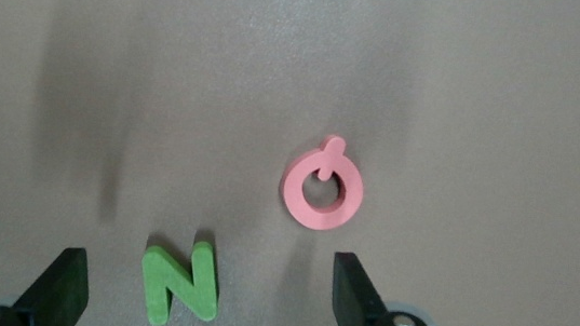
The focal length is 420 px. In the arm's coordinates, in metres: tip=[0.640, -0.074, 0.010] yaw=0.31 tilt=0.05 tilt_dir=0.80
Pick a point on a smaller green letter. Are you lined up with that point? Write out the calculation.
Smaller green letter: pixel (165, 279)
Where the gripper would land: (212, 261)
Error right in the picture ~ -0.019 m
Error up in the picture ~ -0.007 m
Picture right, in the arm's axes = (cos(yaw), sin(yaw)) = (cos(0.31), sin(0.31)) = (0.952, 0.305)
Picture up, in the arm's axes = (-sin(yaw), cos(yaw)) = (-0.305, 0.952)
Move = error right * picture right + error up * picture up = -0.019 * (0.952, 0.305) + (-0.007) * (-0.305, 0.952) = (-0.016, -0.012) m
Target = tip + move = (0.640, -0.074) + (-0.016, -0.012) = (0.624, -0.086) m
Distance to move = sqrt((-0.016)**2 + (-0.012)**2) = 0.02000 m
Lined up (within 0.02 m)? 0.02000 >= 0.02, so no
